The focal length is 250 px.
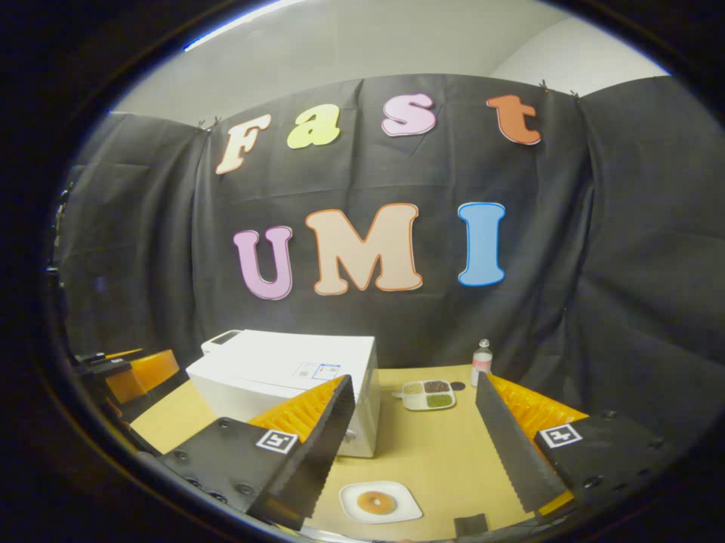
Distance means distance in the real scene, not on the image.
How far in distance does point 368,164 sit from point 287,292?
58.1 centimetres

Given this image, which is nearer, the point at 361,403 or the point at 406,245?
the point at 361,403

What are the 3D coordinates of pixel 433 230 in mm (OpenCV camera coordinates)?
(217, -148, 722)

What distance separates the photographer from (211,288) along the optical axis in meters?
0.945

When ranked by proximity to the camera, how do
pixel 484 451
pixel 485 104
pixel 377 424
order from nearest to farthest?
1. pixel 484 451
2. pixel 377 424
3. pixel 485 104

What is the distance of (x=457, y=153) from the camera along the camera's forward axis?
0.660 metres

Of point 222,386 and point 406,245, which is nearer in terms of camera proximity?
point 222,386

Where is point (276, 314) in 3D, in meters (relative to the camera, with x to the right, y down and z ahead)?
(-0.342, 0.183, 0.896)

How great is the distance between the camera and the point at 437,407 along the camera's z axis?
0.554 metres

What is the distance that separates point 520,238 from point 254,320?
107.8 centimetres

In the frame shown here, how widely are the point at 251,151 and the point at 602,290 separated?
1421 millimetres

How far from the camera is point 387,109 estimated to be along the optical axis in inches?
26.81

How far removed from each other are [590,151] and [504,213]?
1.720 ft

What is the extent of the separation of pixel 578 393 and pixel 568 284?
509mm

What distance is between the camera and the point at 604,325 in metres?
0.457

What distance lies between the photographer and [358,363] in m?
0.484

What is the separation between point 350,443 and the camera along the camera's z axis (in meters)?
0.364

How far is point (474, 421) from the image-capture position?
467 millimetres

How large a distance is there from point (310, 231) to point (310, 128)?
449 mm

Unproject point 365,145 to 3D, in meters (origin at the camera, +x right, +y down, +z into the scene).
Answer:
(-0.010, -0.487, 0.722)

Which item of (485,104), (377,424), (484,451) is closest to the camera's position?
(484,451)

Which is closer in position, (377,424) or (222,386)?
(222,386)

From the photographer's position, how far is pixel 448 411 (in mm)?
537
